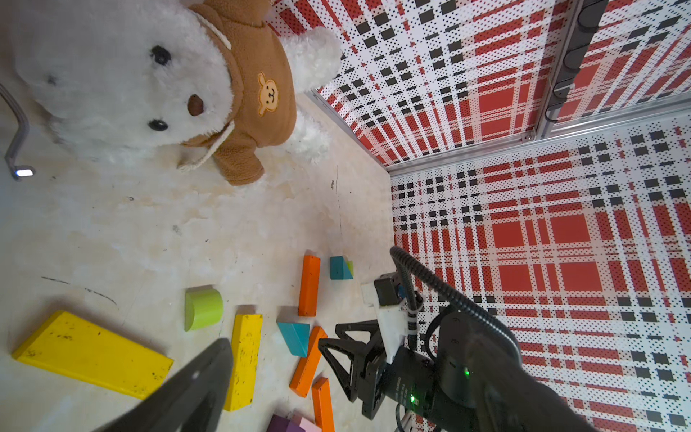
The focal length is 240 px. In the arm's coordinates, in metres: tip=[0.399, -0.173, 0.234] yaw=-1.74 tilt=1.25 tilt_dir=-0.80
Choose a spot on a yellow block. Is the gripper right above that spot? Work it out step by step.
Yellow block: pixel (73, 348)
Going straight down, the gripper lands at: (124, 338)
Error right in the picture ≈ -0.027 m
Error up in the picture ≈ -0.005 m
Picture right, in the arm's axes = (cos(yaw), sin(yaw)) = (cos(-1.74), sin(-1.74)) = (-0.168, -0.986)
Picture up, in the arm's axes = (-sin(yaw), cos(yaw)) = (0.986, -0.168)
Move = error right × picture right + error up × picture up = -0.027 × (-0.168, -0.986) + (-0.005) × (0.986, -0.168) = (0.000, 0.027) m
Goal = tip + move = (0.399, -0.173) + (0.000, 0.027) = (0.399, -0.146) m
Distance to move = √(0.000² + 0.027²) = 0.027 m
Lined up (within 0.02 m)? 0.027 ≥ 0.02, so no
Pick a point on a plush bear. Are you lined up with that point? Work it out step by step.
Plush bear: pixel (142, 74)
Going straight down, the gripper lands at: (124, 338)
Error right in the picture ≈ -0.061 m (measured in the arm's xy plane; from this camera angle, the point appears right of the landing spot)
Error up in the picture ≈ 0.152 m
Picture right, in the arm's axes = (cos(yaw), sin(yaw)) = (cos(-1.74), sin(-1.74)) = (-0.168, -0.986)
Picture up, in the arm's axes = (-sin(yaw), cos(yaw)) = (0.986, -0.168)
Move = error right × picture right + error up × picture up = -0.061 × (-0.168, -0.986) + 0.152 × (0.986, -0.168) = (0.160, 0.035) m
Goal = tip + move = (0.399, -0.173) + (0.160, 0.035) = (0.559, -0.138) m
Distance to move = √(0.160² + 0.035²) = 0.164 m
Lined up (within 0.02 m)? 0.164 ≥ 0.02, so no
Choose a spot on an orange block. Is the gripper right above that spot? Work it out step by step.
Orange block: pixel (303, 375)
Going straight down, the gripper lands at: (124, 338)
Error right in the picture ≈ 0.229 m
Error up in the picture ≈ -0.055 m
Picture right, in the arm's axes = (cos(yaw), sin(yaw)) = (cos(-1.74), sin(-1.74)) = (-0.168, -0.986)
Picture up, in the arm's axes = (-sin(yaw), cos(yaw)) = (0.986, -0.168)
Move = error right × picture right + error up × picture up = 0.229 × (-0.168, -0.986) + (-0.055) × (0.986, -0.168) = (-0.093, -0.217) m
Goal = tip + move = (0.399, -0.173) + (-0.093, -0.217) = (0.306, -0.390) m
Distance to move = √((-0.093)² + (-0.217)²) = 0.236 m
Lined up (within 0.02 m)? 0.236 ≥ 0.02, so no
